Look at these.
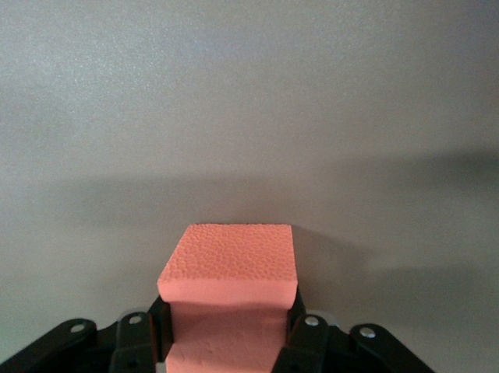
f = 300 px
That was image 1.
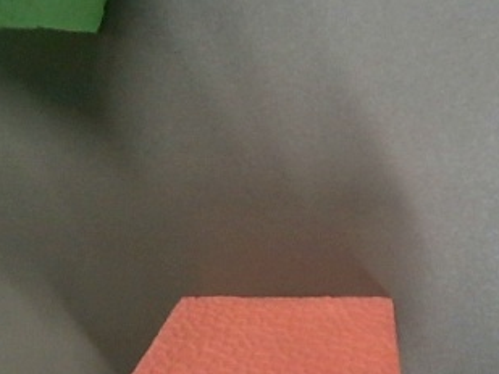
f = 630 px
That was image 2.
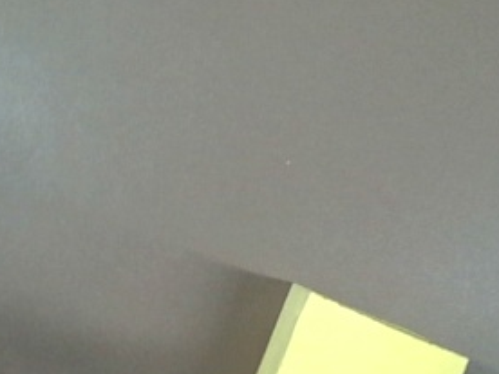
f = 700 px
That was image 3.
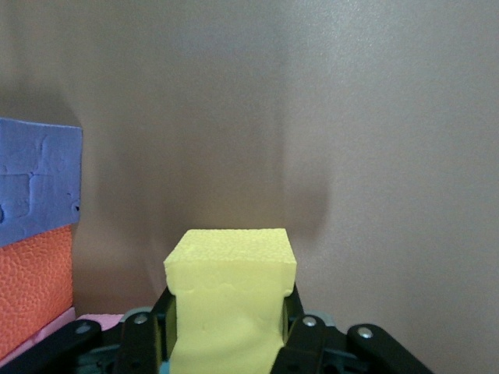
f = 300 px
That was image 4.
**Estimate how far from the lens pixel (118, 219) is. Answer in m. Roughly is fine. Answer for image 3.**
about 0.29 m

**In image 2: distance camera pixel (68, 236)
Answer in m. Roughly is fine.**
about 0.18 m

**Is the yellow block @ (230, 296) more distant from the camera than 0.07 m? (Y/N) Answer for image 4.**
Y

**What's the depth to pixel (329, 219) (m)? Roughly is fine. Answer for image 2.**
about 0.17 m

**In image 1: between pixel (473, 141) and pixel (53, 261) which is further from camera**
pixel (53, 261)

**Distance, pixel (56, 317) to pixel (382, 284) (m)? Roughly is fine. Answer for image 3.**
about 0.14 m

